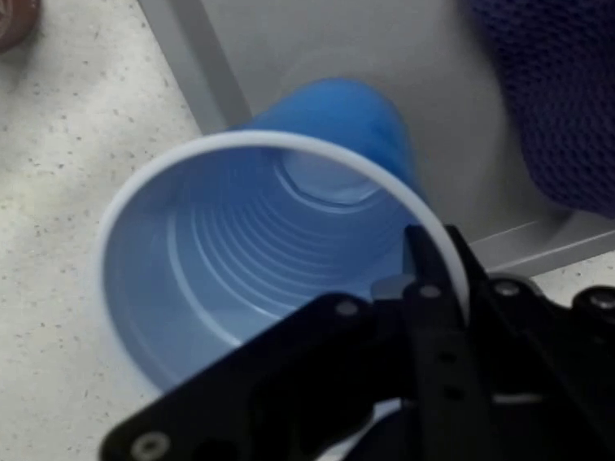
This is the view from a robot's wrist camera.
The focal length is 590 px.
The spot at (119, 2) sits 0.246 m from the camera.
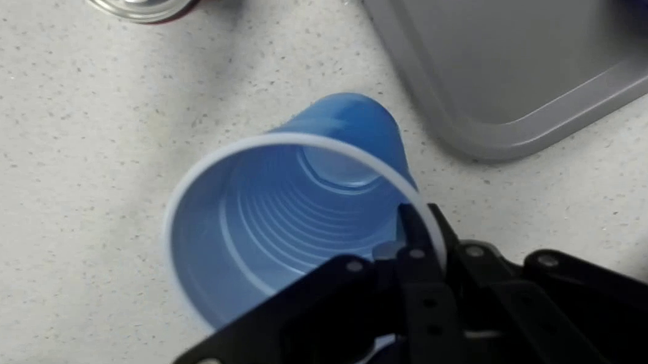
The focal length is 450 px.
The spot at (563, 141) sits 0.307 m from the camera.
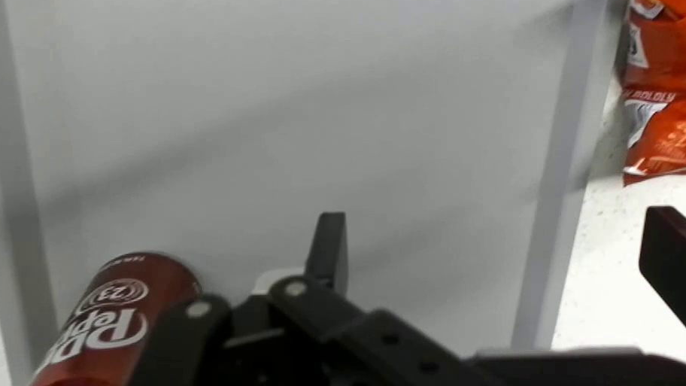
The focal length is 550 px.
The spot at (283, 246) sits 0.310 m from the camera.
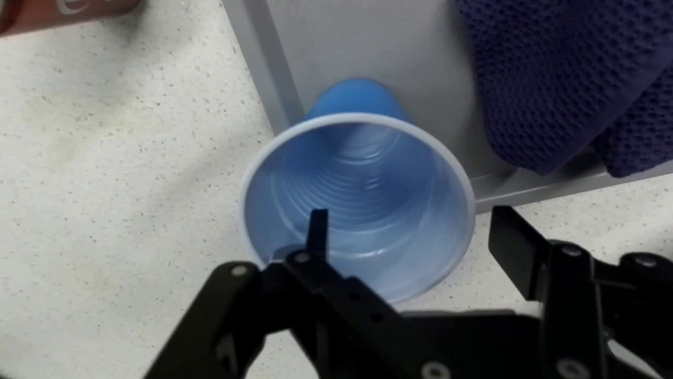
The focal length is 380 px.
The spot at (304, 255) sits 0.119 m from the camera.
